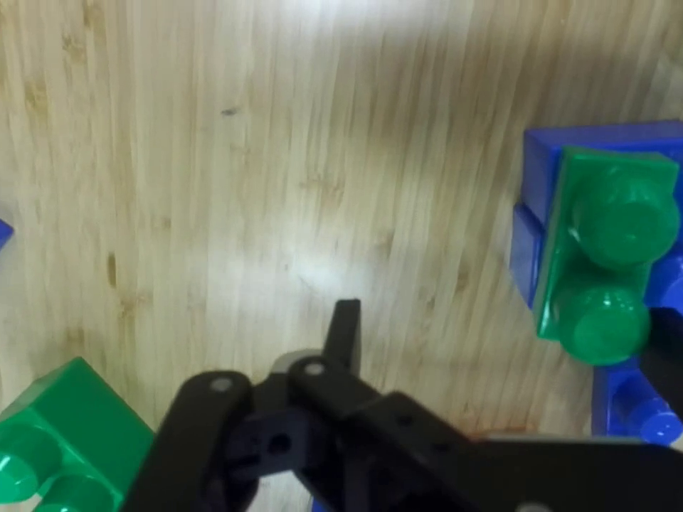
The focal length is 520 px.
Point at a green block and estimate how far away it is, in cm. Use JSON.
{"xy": [615, 217], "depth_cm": 13.9}
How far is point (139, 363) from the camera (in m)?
0.249
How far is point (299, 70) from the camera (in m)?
0.201
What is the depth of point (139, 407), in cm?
25.8
